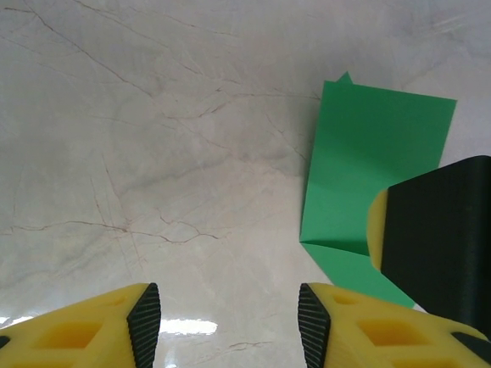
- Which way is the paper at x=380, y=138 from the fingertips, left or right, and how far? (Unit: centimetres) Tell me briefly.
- Measured left/right from the fingertips, the paper at x=380, y=138 sits 9.7 centimetres to the right.
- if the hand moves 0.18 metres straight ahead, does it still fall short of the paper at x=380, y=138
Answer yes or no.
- No
